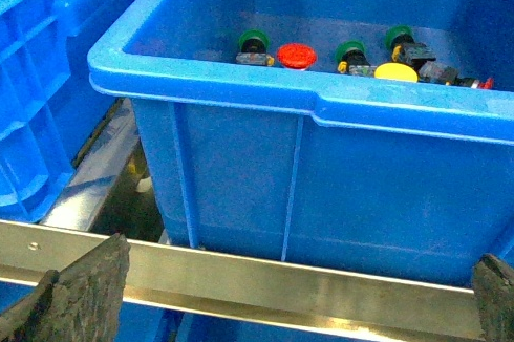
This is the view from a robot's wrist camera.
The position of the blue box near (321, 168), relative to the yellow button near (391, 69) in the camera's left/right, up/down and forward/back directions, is 10.5 cm to the left, 10.3 cm down and 21.6 cm back.
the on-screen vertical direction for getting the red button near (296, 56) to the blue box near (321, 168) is down
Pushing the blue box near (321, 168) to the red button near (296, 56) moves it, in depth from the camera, farther
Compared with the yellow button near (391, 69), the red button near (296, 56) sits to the left in the photo.
